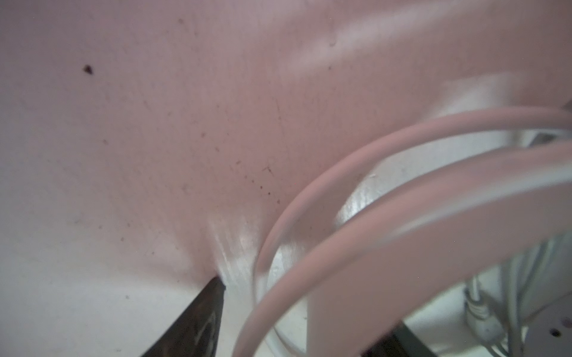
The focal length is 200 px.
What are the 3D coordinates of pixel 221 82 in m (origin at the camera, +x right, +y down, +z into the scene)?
(-0.022, -0.029, 0.066)

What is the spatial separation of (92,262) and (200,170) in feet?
0.216

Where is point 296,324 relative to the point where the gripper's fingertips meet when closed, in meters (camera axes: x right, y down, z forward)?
(0.006, 0.026, 0.017)

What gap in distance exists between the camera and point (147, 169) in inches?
2.94

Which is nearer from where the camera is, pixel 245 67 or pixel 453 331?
pixel 245 67

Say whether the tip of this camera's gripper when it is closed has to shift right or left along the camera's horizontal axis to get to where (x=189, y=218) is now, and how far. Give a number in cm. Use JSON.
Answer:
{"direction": "left", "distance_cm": 4.0}

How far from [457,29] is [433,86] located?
0.053 feet

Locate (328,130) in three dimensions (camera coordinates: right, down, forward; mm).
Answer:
(15, -15, 74)

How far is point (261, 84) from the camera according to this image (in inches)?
2.62

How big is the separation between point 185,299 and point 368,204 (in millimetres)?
98

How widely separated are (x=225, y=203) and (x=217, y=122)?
0.031 m

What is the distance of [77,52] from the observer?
60 mm

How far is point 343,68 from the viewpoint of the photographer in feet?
0.217

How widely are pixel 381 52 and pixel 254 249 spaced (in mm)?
87

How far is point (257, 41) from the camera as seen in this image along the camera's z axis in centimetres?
6.2

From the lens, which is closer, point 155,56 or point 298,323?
point 155,56

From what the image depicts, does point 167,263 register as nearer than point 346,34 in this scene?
No

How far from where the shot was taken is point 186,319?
64 mm

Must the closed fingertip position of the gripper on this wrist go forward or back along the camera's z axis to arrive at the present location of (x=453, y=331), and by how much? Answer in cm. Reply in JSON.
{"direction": "forward", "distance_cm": 2.8}

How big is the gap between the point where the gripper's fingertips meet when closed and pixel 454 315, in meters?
0.104

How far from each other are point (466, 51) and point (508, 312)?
13.9 centimetres

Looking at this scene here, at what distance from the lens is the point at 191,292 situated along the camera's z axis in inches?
3.88

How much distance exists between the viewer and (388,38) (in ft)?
0.209

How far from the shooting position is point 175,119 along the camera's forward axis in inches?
2.72

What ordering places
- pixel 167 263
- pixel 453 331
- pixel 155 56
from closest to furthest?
pixel 155 56 → pixel 167 263 → pixel 453 331

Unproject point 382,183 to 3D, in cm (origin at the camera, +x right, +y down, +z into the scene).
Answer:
(4.0, 0.3, 8.3)

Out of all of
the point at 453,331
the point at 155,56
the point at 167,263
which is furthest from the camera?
the point at 453,331
